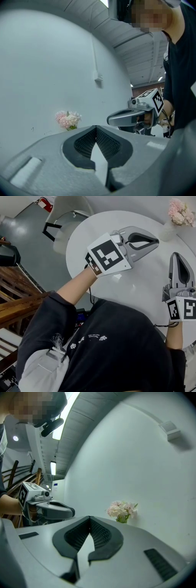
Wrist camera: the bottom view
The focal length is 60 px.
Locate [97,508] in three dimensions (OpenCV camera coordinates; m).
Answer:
(0.000, 0.161, 0.490)

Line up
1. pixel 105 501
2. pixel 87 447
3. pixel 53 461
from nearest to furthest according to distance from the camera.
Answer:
pixel 105 501 → pixel 87 447 → pixel 53 461

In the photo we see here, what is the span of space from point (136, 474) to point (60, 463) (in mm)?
2948

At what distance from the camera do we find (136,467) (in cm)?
26.6

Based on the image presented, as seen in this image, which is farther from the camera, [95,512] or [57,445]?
[57,445]

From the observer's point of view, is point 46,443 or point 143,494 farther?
point 46,443

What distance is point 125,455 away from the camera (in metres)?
0.312

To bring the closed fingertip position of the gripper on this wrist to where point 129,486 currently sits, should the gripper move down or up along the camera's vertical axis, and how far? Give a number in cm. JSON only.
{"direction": "up", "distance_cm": 7.1}

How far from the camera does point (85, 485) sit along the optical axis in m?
0.716

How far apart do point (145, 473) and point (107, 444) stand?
41.9 centimetres

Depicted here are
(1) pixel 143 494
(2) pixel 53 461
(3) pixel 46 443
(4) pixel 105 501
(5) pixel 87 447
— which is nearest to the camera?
(1) pixel 143 494

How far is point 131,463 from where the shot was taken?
0.931 ft

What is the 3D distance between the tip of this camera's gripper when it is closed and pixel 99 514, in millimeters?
394

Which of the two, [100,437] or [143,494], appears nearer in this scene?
[143,494]

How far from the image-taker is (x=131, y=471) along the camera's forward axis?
289 millimetres

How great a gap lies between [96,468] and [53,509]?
527 millimetres

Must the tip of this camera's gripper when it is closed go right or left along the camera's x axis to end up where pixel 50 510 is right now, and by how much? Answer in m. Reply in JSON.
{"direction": "left", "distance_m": 0.086}

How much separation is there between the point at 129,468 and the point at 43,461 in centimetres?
335.6

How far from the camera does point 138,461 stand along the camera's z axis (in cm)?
25.6

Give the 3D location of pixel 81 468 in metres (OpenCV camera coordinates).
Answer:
(-0.274, -0.356, 0.905)

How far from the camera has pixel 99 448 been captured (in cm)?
54.9

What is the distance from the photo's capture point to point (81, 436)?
49.03 inches

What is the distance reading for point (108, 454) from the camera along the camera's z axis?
43.2cm

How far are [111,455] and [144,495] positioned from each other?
13.99 inches

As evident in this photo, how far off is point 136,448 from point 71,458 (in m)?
2.432

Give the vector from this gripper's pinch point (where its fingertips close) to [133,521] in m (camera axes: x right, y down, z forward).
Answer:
(0.199, 0.105, 0.148)

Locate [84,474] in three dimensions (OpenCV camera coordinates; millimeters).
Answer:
(-181, -221, 772)
